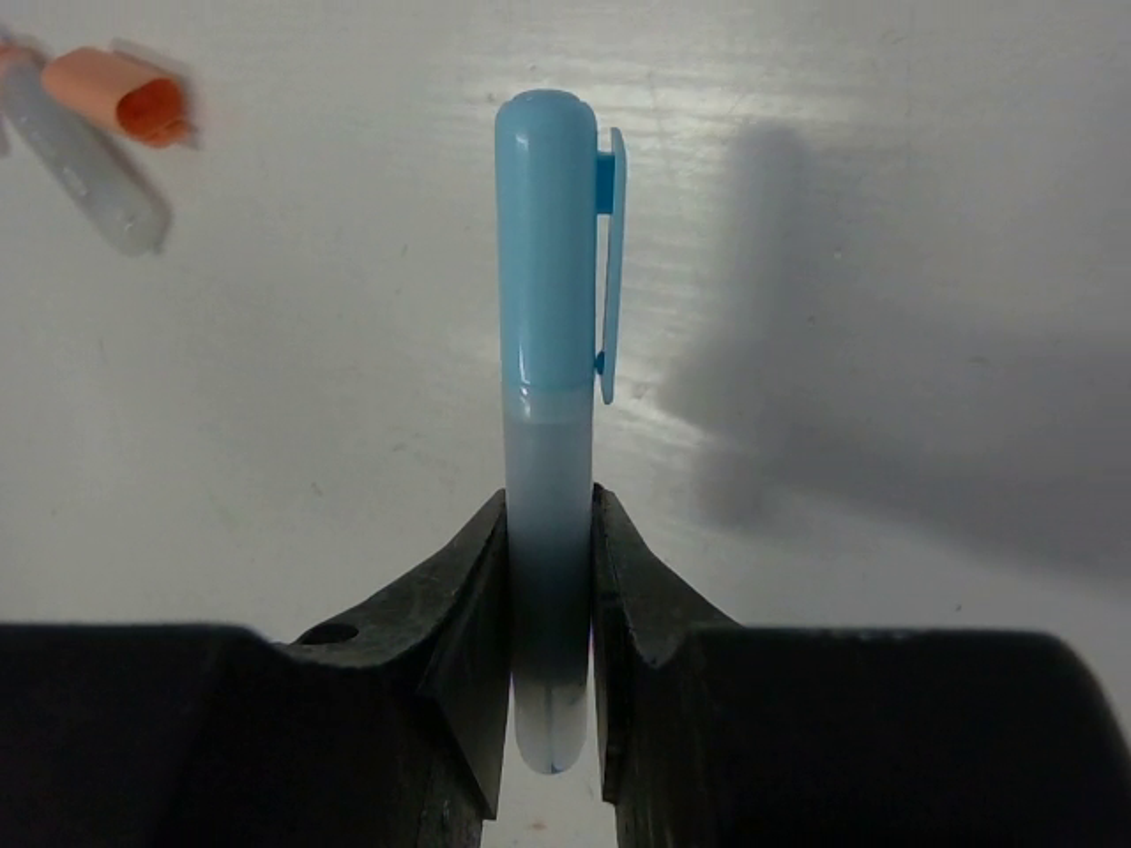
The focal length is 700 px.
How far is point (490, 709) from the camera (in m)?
0.107
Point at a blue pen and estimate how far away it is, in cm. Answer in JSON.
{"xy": [548, 451], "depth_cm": 10.3}
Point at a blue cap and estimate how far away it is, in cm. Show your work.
Position in the image: (548, 230)
Edges: (560, 92), (560, 389)
Size in the image = 389 − 92 = 297 px
Real size ≈ 3.9 cm
Distance from the camera = focal length × real size ÷ size in the image = 700 × 3.9 ÷ 297 = 9.2 cm
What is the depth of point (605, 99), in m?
0.156
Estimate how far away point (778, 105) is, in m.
0.140
